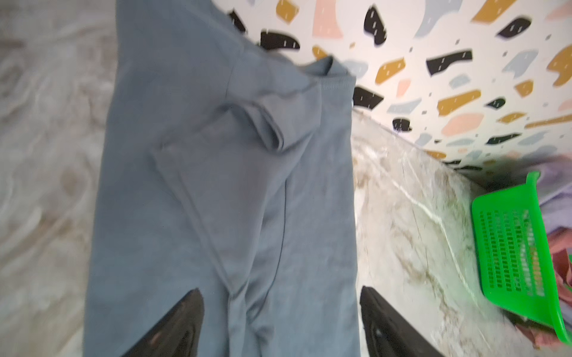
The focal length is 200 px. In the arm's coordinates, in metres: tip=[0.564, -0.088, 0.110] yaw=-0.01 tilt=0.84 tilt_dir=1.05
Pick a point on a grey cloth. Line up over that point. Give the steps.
Grey cloth: at (217, 185)
Going straight down, the gripper lands at: (228, 274)
Offset right in the picture ≈ -0.016 m
Offset up in the picture ≈ 0.070 m
Picture right, in the arm's axes = (cos(yaw), sin(yaw)) = (cos(-0.01), sin(-0.01)) = (1.000, -0.010)
Picture up, in the arm's axes = (-sin(yaw), cos(yaw)) = (0.010, 1.000)
Move = offset right * picture right + offset up * picture up = -0.016 * (1.000, -0.010) + 0.070 * (0.010, 1.000) = (-0.015, 0.070) m
New position = tip + move = (0.564, -0.088) + (-0.015, 0.070) = (0.549, -0.018) m
Length of the move = sqrt((-0.015)^2 + 0.070^2) = 0.072 m
Lined up before moving (within 0.02 m)? 0.072 >= 0.02, so no
